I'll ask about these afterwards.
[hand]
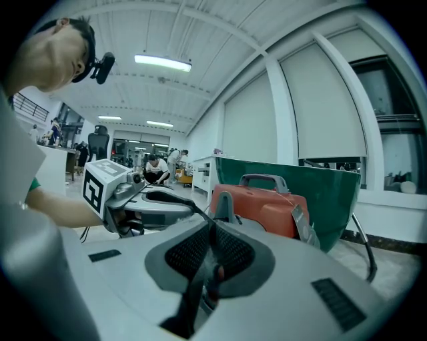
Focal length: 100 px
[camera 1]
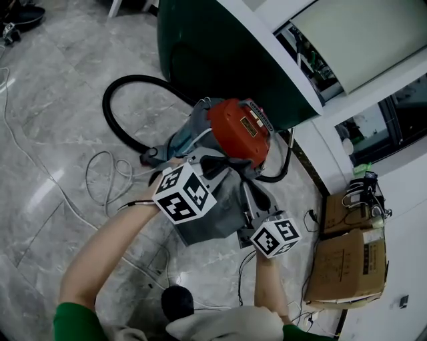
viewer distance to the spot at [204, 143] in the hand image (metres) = 3.21
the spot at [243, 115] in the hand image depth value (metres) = 1.89
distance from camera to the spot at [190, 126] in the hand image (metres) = 4.59
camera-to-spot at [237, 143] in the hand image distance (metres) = 2.04
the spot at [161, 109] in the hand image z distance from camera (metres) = 3.34
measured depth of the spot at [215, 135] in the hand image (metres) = 2.56
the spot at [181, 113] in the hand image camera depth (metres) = 3.76
